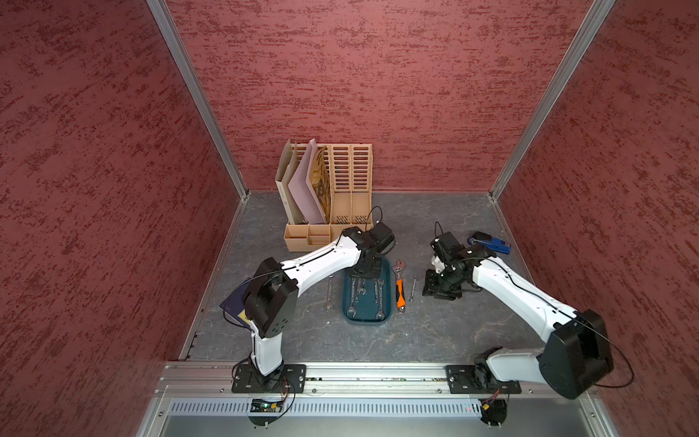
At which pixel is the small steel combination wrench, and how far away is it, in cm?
(411, 300), 90.6 cm
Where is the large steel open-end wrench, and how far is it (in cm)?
(329, 303), 89.9 cm
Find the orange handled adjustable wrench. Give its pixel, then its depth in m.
(401, 301), 0.897 m
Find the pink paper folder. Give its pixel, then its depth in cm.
(307, 211), 97.1 cm
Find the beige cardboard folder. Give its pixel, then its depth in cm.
(290, 161), 89.8 cm
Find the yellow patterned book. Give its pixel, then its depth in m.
(322, 164), 1.043 m
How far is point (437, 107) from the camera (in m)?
0.944
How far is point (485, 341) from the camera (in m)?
0.828
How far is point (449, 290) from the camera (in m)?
0.716
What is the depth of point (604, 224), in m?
0.725
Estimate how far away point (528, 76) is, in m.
0.867
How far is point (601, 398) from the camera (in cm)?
73.4
